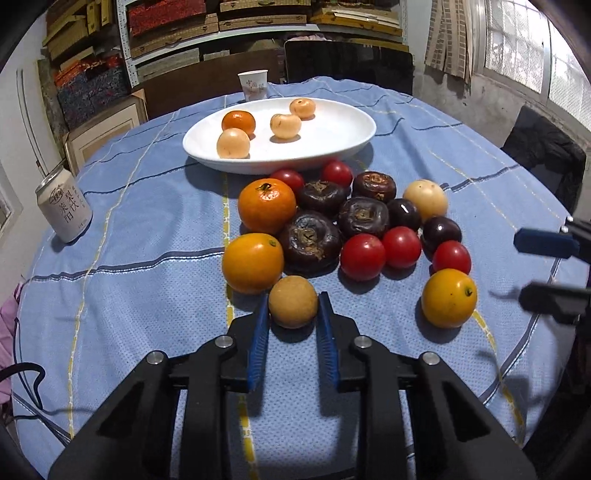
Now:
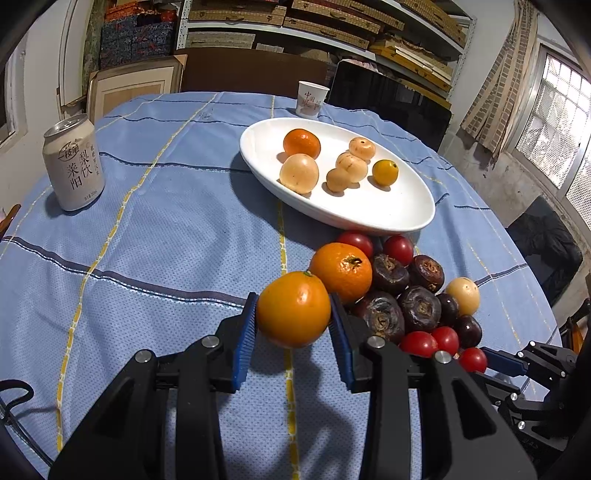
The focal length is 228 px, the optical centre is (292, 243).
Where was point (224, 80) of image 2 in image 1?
[185, 98]
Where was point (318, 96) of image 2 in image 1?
[259, 80]
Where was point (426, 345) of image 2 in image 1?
[366, 247]
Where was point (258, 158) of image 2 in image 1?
[201, 148]
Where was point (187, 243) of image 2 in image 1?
[152, 228]
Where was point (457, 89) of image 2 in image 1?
[409, 30]
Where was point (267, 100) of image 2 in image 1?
[220, 102]
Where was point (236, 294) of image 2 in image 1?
[186, 250]
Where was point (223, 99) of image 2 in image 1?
[180, 115]
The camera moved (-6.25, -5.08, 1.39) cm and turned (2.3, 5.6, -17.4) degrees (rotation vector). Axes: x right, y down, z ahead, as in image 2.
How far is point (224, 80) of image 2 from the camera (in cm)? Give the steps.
Same point in image 1: (185, 98)
Lens distortion: too large to triangulate
Depth by eye ~ 98.9 cm
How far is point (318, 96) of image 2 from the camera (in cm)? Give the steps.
Same point in image 1: (259, 80)
Lens distortion: too large to triangulate
Depth by eye ~ 42.9 cm
